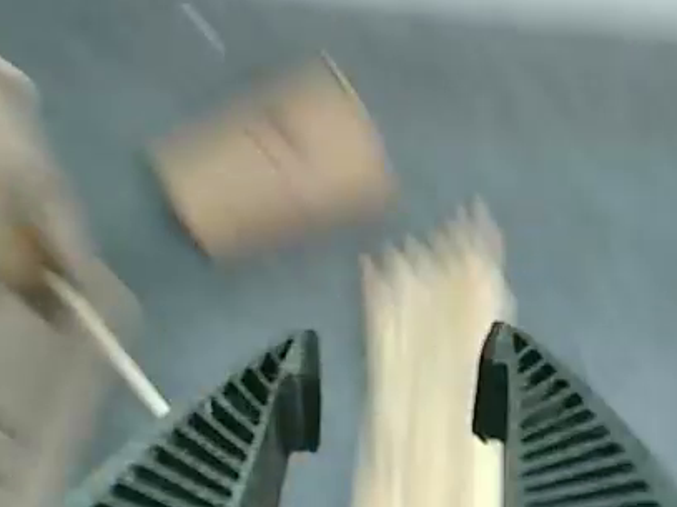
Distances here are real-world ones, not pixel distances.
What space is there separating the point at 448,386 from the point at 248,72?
212mm

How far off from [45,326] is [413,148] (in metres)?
0.199

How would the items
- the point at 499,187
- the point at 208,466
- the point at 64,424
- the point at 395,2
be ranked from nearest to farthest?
1. the point at 208,466
2. the point at 64,424
3. the point at 499,187
4. the point at 395,2

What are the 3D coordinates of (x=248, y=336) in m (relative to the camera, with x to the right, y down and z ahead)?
(-0.040, 0.037, 0.342)

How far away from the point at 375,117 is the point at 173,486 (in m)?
0.329

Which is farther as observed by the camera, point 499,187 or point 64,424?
point 499,187

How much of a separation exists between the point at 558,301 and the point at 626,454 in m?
0.262

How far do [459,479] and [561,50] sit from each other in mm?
256

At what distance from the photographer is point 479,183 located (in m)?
0.381

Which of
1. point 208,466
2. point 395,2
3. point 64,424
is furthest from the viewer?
point 395,2

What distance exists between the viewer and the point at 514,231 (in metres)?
0.366

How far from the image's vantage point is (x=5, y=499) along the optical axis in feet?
0.922

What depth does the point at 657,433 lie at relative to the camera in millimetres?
318

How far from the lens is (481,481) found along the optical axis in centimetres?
29.7

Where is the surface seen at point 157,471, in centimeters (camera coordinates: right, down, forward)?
(-2.2, 2.6, 9.4)

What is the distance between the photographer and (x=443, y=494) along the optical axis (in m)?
0.298

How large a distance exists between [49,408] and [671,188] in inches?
12.13

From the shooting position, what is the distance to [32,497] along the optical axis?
0.989ft

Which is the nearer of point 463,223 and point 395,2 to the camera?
point 463,223

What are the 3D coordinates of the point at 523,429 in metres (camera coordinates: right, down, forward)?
(0.024, 0.023, 0.099)

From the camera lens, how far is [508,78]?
416 mm

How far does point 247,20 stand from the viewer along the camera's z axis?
441mm
